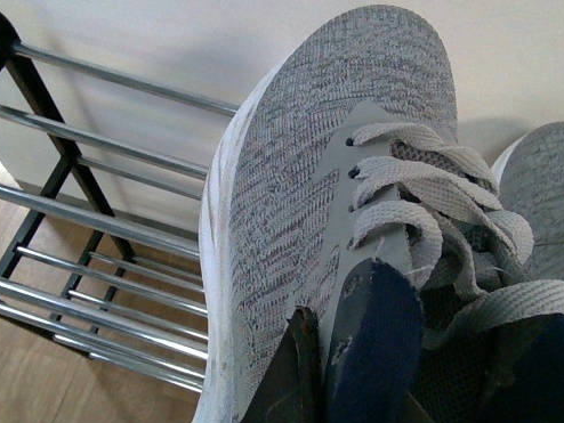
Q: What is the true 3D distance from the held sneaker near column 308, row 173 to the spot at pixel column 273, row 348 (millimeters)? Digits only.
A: 47
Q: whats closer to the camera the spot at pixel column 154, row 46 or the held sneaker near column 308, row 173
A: held sneaker near column 308, row 173
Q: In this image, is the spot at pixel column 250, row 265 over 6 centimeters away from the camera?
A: Yes
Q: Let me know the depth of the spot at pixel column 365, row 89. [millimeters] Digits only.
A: 150
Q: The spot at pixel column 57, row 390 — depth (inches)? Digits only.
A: 28.0
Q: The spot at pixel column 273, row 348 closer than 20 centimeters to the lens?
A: Yes
